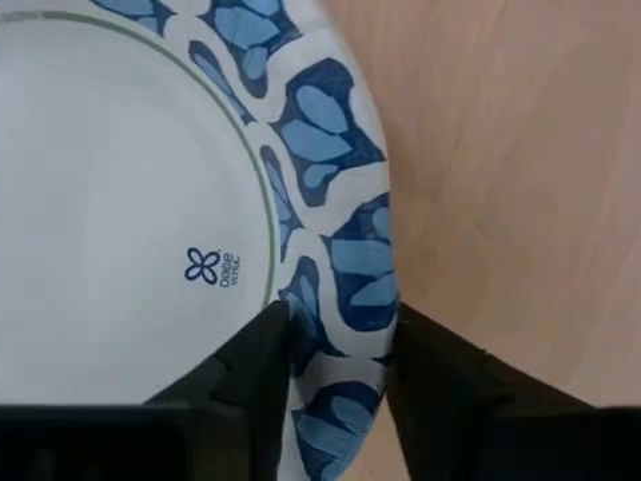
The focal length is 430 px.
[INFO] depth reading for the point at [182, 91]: 10.4 cm.
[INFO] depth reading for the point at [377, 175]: 7.7 cm.
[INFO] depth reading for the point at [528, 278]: 12.5 cm.
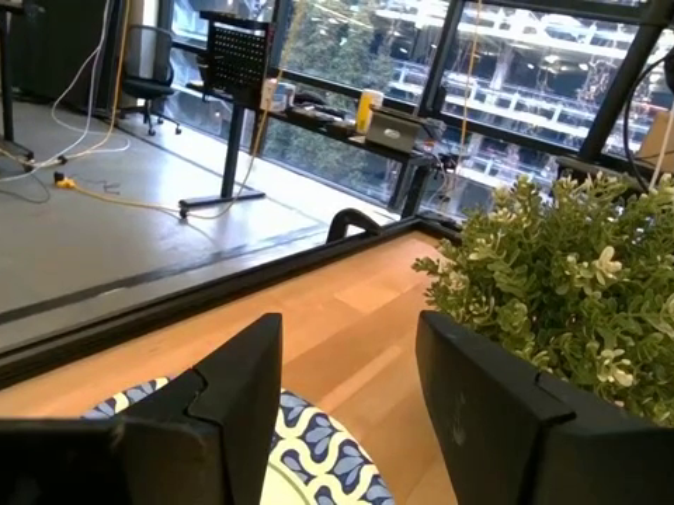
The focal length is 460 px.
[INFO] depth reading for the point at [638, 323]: 23.6 cm.
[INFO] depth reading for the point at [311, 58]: 340.5 cm.
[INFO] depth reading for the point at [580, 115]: 282.4 cm.
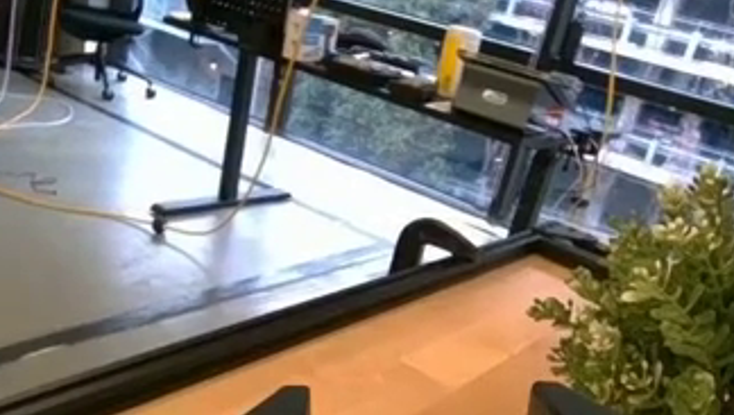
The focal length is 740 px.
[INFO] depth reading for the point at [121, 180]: 302.9 cm.
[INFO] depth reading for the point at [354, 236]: 305.7 cm.
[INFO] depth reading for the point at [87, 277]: 220.4 cm.
